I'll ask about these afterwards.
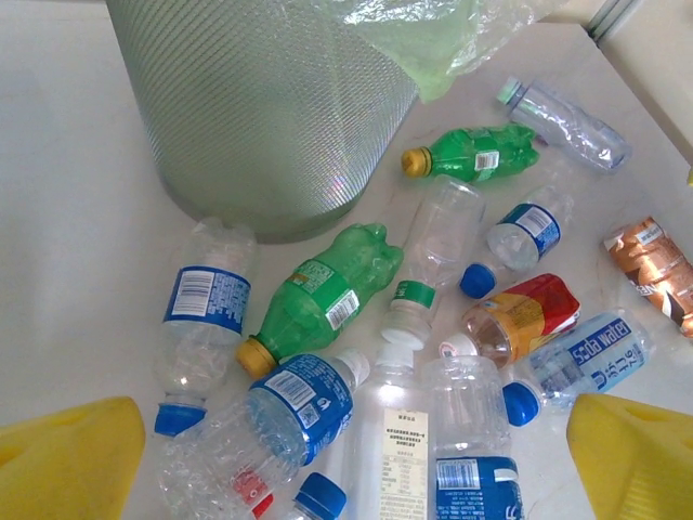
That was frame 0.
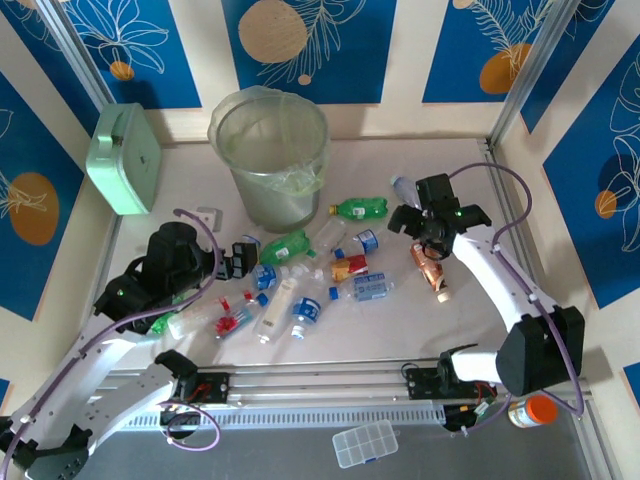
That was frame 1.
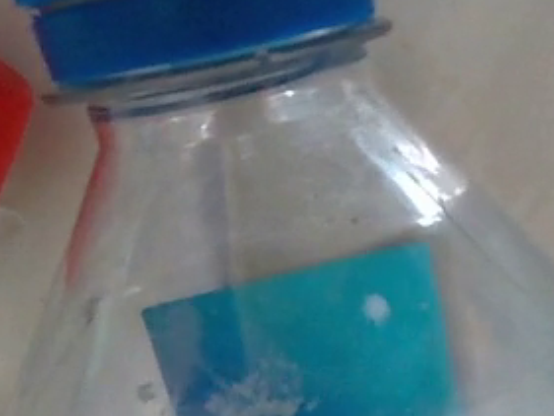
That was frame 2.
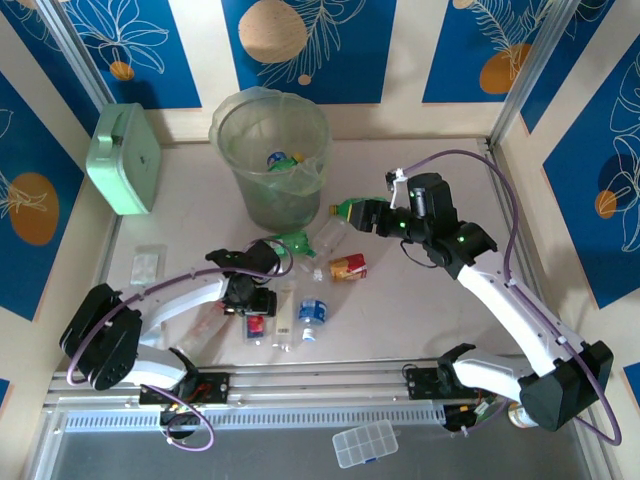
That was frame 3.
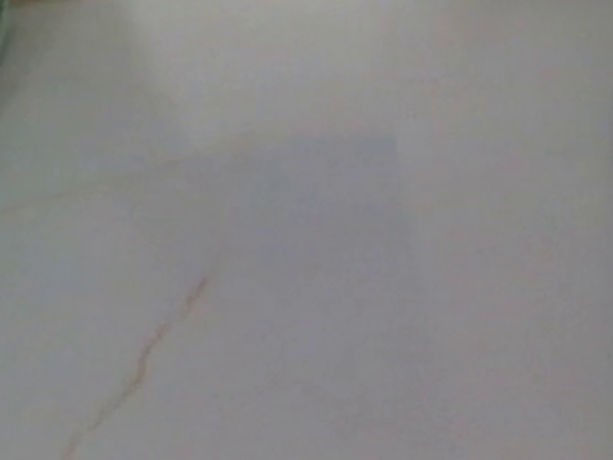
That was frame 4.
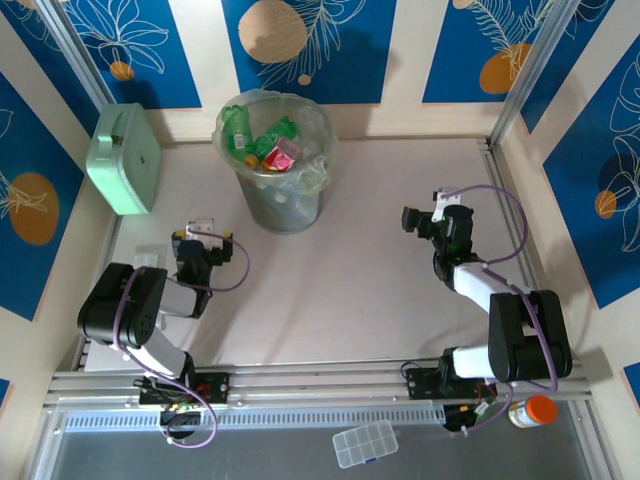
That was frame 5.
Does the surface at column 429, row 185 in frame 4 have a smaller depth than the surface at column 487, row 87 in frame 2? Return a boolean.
false

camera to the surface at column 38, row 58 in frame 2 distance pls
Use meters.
0.103 metres

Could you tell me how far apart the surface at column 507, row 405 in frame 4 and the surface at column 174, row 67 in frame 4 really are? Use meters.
0.228 metres

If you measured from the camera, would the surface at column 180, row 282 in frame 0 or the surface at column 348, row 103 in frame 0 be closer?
the surface at column 348, row 103 in frame 0

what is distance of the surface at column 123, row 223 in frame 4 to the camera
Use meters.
0.286 metres

